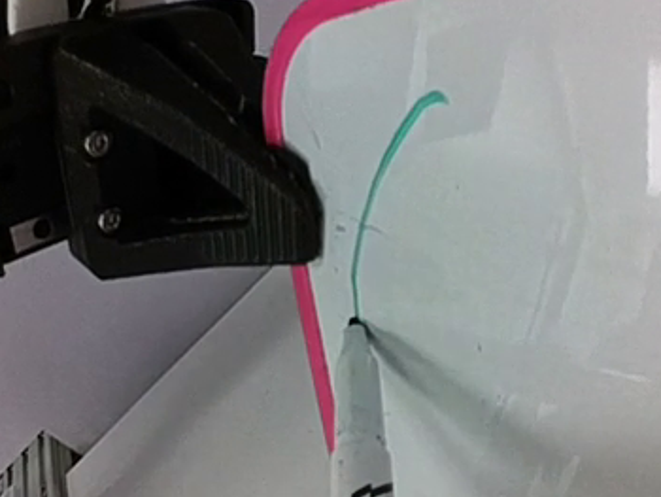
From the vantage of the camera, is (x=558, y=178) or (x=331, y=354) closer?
(x=558, y=178)

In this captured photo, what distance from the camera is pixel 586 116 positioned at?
0.08 m

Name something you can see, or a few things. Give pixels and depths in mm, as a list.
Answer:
- white marker (361, 467): 95 mm
- single short curved green stroke (378, 182): 114 mm
- whiteboard (629, 278): 83 mm

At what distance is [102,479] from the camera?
52.3cm

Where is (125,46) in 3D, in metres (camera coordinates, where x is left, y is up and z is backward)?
(0.049, 0.048, -0.145)

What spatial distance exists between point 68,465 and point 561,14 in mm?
613

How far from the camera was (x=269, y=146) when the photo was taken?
0.434ft

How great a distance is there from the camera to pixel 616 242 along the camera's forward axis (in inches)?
3.26

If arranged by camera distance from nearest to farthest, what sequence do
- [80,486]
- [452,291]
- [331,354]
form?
[452,291], [331,354], [80,486]

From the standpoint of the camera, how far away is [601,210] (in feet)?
0.27

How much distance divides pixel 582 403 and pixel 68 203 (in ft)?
0.44

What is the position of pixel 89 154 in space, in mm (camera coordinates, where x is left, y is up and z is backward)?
(59, 23, -152)

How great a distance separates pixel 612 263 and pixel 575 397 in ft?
0.08

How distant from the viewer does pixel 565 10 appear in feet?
0.25

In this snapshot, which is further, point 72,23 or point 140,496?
point 140,496

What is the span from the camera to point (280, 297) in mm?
534

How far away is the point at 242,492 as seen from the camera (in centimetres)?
41.4
